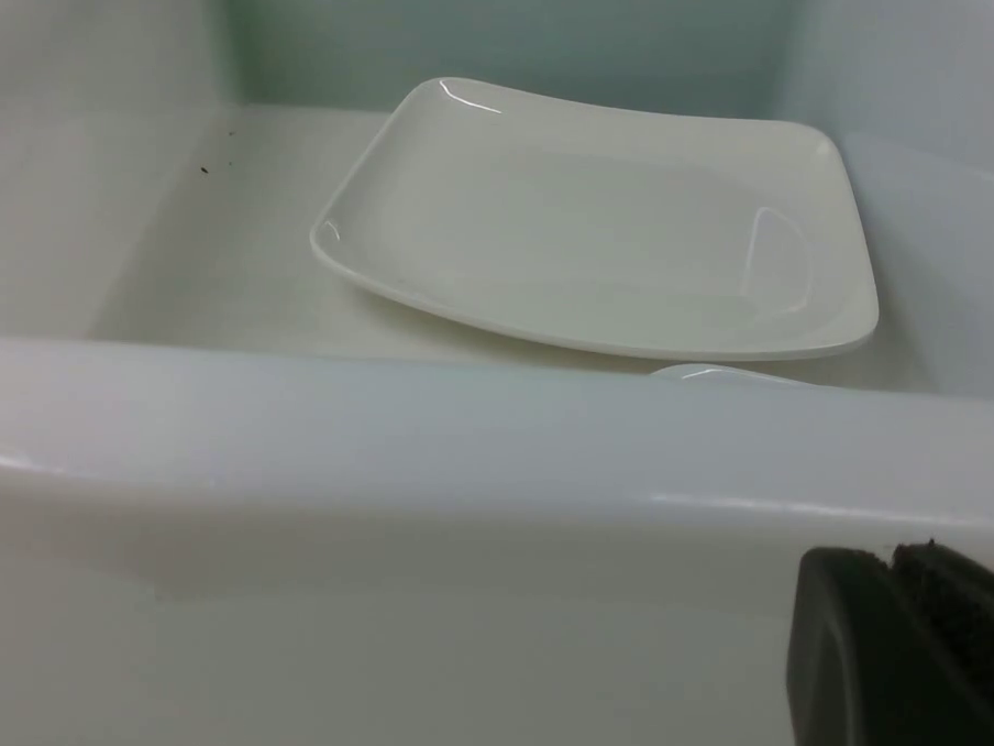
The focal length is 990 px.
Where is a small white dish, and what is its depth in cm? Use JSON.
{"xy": [615, 231], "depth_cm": 47.7}
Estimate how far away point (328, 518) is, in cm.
12.8
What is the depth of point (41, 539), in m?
0.126
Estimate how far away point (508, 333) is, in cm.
39.9
